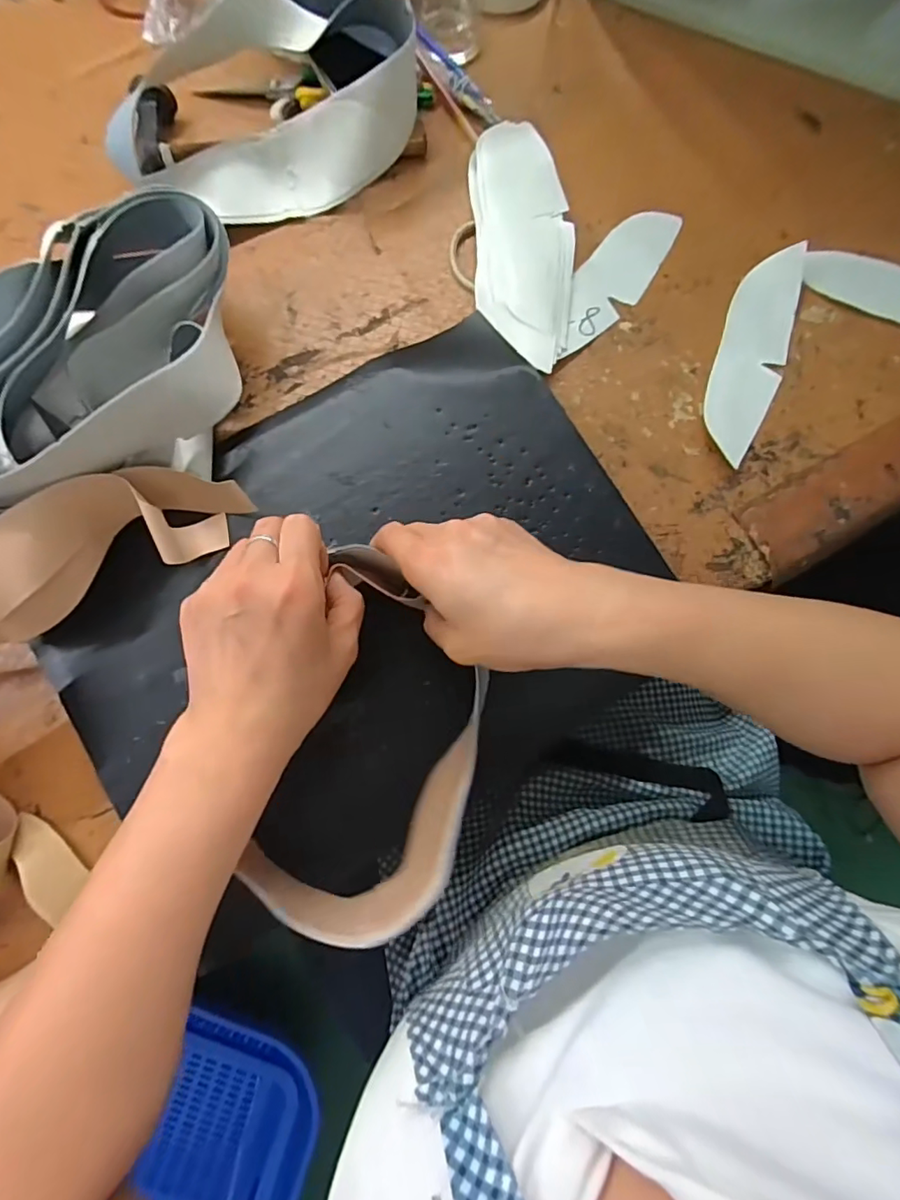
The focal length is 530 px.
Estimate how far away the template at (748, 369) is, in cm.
43.8
